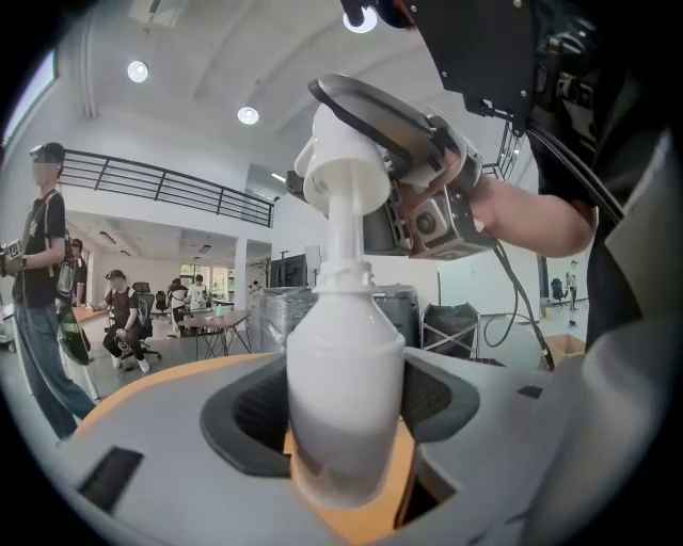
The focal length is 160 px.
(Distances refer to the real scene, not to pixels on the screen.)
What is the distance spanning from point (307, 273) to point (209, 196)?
3.648 meters

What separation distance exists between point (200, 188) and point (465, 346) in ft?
20.485

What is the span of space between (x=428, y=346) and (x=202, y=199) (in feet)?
19.068

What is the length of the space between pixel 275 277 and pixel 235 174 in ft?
12.431

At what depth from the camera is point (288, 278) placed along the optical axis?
3.508 m

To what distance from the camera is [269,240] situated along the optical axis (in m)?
4.951

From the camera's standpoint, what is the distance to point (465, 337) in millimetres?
1296

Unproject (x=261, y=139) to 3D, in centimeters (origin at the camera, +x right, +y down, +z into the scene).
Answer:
(-291.6, -484.0, 467.3)

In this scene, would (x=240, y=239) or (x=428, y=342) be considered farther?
(x=240, y=239)

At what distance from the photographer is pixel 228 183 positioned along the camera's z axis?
4084 mm

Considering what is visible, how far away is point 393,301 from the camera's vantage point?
166.1 centimetres

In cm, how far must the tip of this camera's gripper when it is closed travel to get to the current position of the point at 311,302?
160.1

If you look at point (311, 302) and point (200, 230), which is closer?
point (311, 302)

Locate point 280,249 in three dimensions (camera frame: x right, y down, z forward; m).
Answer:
(-1.812, -0.594, 4.652)

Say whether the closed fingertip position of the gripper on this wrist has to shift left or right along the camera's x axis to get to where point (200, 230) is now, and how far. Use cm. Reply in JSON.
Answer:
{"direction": "left", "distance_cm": 359.6}

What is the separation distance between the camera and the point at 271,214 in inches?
203.75

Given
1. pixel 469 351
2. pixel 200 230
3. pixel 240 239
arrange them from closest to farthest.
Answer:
pixel 469 351 → pixel 200 230 → pixel 240 239

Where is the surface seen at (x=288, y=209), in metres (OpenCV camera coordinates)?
(-1.559, -1.791, 4.571)

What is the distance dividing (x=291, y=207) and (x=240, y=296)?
3.011 meters

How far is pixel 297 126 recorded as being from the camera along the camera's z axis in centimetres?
472.5

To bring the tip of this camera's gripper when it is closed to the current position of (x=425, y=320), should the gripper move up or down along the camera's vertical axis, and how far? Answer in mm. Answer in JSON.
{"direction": "down", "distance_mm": 514}

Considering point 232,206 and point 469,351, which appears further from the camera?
point 232,206

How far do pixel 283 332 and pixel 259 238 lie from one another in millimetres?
4137

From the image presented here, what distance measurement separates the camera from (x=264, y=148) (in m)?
4.854

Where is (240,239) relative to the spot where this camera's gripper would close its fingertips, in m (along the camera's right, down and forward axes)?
(-2.896, -0.904, 4.082)

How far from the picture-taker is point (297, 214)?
4.317m

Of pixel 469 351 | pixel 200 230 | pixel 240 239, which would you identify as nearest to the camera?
pixel 469 351
